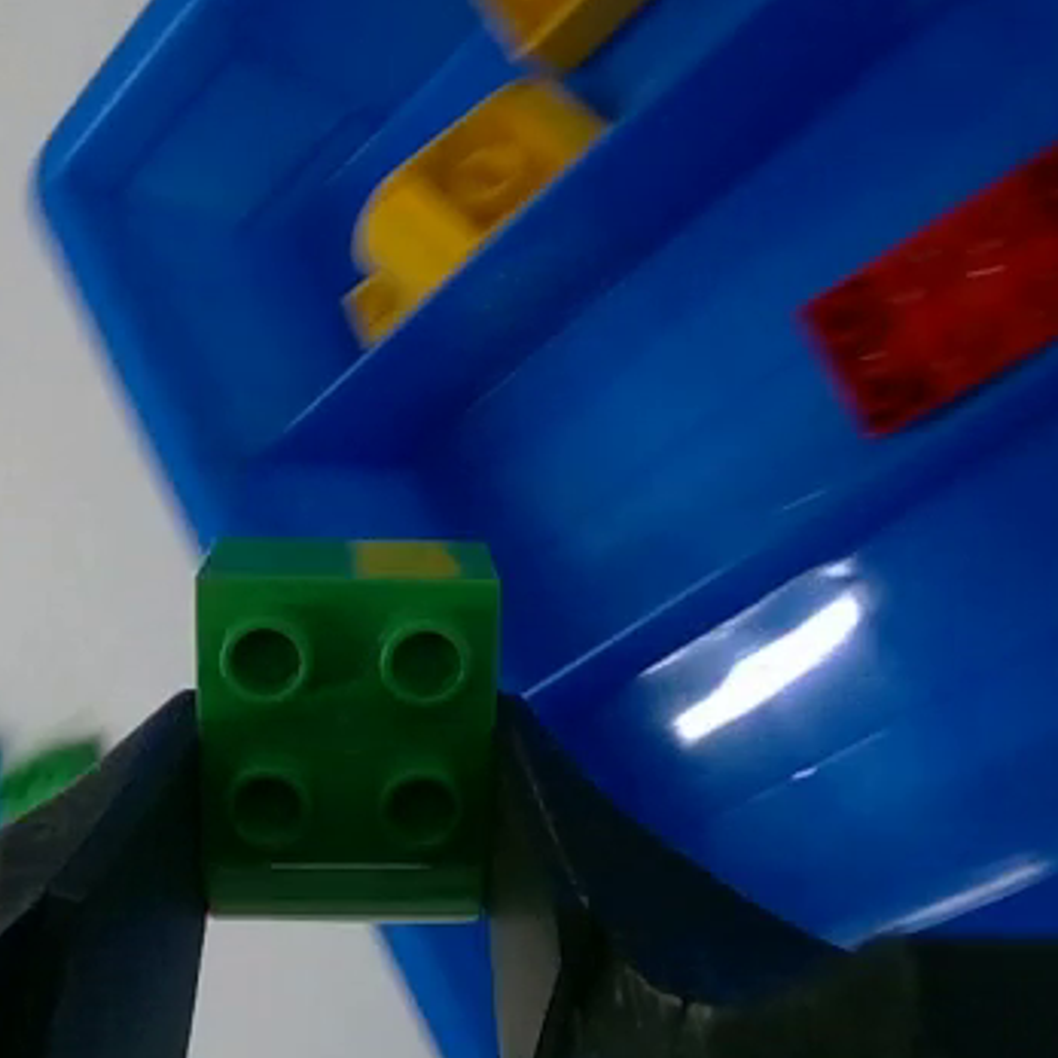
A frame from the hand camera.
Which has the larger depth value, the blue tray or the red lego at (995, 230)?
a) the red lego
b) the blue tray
b
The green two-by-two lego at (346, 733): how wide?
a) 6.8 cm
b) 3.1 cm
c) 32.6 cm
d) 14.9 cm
b
